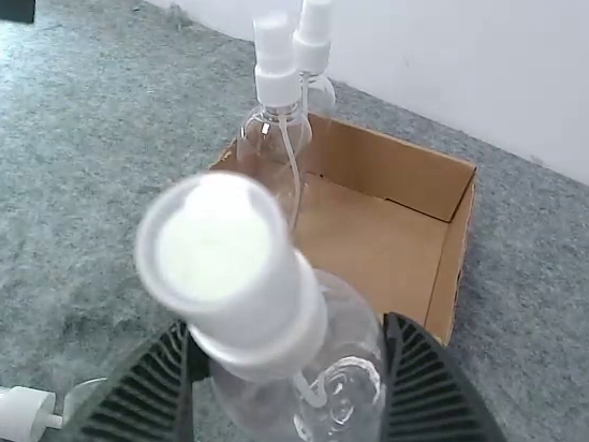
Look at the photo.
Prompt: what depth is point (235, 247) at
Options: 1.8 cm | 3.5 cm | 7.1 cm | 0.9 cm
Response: 7.1 cm

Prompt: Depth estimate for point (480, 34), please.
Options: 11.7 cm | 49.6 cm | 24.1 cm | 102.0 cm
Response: 49.6 cm

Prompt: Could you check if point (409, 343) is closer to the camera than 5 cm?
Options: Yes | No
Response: No

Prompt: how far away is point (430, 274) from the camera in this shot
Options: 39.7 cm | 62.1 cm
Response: 39.7 cm

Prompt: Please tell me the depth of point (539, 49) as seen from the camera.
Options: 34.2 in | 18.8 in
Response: 18.8 in

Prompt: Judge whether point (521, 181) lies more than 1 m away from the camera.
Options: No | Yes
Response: No

